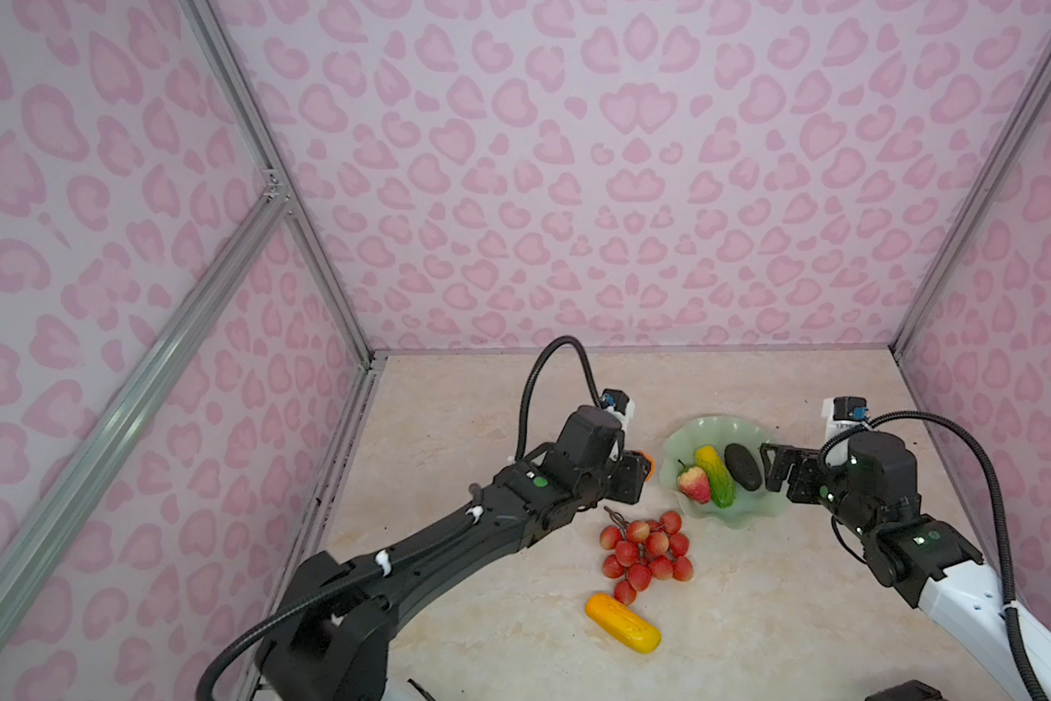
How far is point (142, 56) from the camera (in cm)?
68.7
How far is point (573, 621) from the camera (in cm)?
86.8
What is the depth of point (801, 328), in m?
1.235
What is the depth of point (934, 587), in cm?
53.2
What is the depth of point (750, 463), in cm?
99.9
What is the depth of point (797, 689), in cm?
80.8
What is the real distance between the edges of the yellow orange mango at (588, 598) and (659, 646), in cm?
12.4
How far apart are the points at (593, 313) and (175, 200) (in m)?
0.717
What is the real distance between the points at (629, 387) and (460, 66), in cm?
63.7
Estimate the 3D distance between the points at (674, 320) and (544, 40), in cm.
58.1
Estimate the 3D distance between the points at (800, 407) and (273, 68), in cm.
106.7
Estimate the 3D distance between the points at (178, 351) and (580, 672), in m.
0.687
